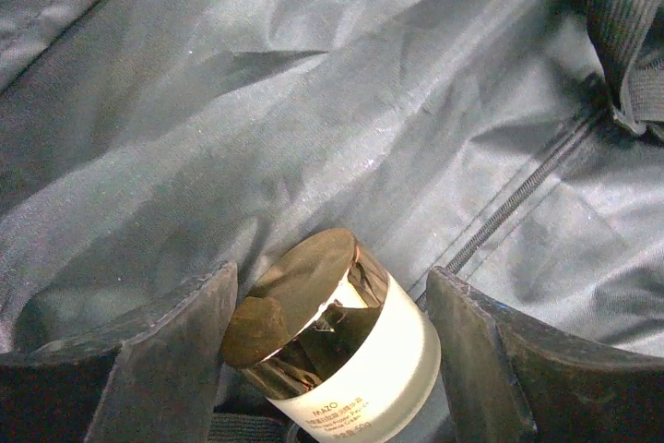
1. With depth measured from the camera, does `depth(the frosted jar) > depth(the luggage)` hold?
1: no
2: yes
1: no
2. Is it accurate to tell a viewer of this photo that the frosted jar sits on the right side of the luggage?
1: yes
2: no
2: no
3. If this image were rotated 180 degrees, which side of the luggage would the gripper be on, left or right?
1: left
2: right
2: right
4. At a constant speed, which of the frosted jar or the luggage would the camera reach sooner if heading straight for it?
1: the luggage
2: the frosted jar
2: the frosted jar
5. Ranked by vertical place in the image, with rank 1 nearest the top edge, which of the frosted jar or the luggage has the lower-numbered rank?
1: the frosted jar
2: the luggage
2: the luggage
